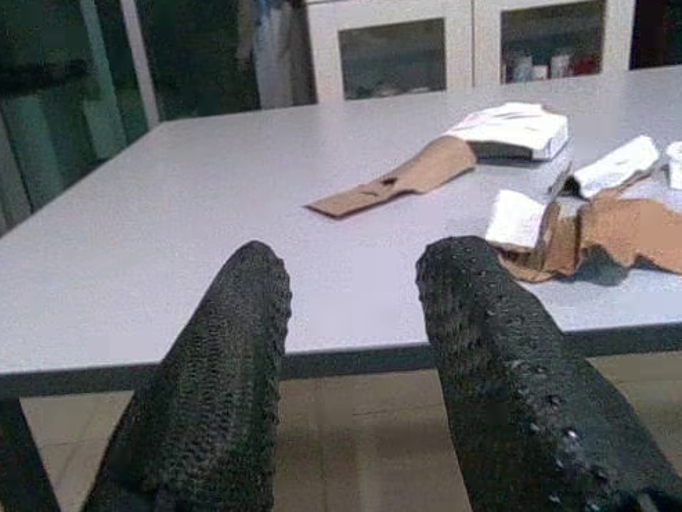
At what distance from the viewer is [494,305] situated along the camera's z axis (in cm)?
7.6

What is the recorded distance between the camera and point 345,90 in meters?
1.294

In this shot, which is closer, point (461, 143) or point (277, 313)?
point (277, 313)

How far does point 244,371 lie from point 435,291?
4.3cm

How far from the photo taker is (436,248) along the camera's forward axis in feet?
0.330

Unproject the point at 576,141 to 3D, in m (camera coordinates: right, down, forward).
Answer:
(0.236, -0.116, 0.575)

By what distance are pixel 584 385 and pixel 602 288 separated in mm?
268

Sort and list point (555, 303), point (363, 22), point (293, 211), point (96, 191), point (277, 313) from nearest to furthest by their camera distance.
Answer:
1. point (277, 313)
2. point (555, 303)
3. point (293, 211)
4. point (96, 191)
5. point (363, 22)

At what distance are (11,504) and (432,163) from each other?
40.4 cm

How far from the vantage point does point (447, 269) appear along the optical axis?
92mm

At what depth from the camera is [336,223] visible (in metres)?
0.431

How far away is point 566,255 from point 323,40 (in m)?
1.045

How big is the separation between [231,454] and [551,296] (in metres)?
0.273

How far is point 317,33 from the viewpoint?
1.221 meters

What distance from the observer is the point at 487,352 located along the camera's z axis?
73 millimetres

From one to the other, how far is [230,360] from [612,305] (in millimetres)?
272

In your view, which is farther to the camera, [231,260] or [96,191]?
[96,191]

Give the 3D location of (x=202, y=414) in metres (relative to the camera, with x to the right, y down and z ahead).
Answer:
(-0.015, 0.017, 0.061)

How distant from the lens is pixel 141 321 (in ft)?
1.093

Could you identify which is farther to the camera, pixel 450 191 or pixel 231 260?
pixel 450 191

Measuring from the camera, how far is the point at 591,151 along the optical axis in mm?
538

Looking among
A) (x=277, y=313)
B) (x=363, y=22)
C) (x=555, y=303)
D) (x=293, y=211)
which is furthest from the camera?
(x=363, y=22)

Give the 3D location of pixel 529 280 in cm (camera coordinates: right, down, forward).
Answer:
(10.2, 1.3, 31.4)
